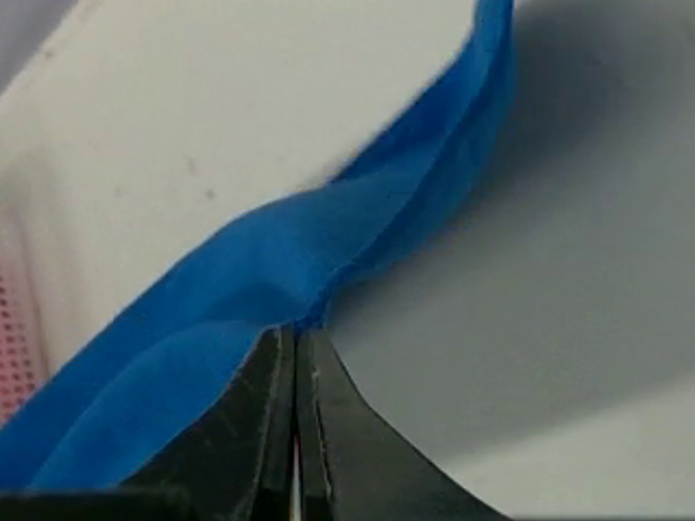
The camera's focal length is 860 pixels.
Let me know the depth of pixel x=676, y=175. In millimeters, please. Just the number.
357

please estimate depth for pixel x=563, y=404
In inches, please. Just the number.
15.7

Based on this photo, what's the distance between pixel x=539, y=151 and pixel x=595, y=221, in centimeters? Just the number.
4.2

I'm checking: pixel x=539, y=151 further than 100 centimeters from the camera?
No

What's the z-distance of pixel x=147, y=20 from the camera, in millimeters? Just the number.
596

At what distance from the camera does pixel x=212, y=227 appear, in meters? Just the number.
0.559

